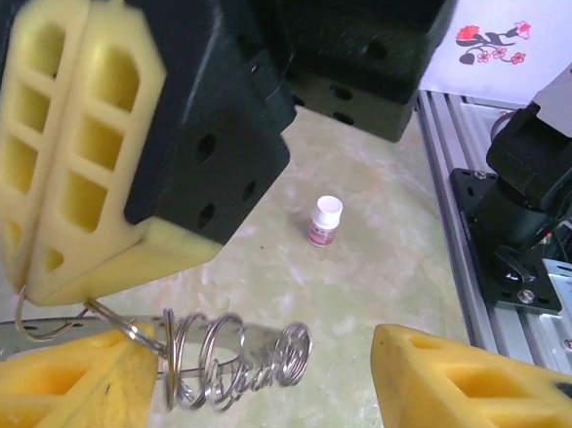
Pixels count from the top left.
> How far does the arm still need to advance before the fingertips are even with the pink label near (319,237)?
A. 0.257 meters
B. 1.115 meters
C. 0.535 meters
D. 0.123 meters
A. 0.257 meters
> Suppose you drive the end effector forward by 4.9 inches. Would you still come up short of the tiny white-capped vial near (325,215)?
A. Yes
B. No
A. Yes
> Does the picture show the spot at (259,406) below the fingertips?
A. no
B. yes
B. yes
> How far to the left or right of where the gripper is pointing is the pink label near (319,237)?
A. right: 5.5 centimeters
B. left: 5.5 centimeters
A. right: 5.5 centimeters
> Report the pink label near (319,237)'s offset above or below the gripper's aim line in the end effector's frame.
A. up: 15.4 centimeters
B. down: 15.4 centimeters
B. down: 15.4 centimeters
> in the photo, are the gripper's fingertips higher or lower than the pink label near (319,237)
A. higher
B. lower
B. lower
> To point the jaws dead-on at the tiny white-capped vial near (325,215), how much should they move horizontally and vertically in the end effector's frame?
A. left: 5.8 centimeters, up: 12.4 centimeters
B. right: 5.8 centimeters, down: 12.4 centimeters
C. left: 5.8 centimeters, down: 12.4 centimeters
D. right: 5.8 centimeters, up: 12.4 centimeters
B. right: 5.8 centimeters, down: 12.4 centimeters
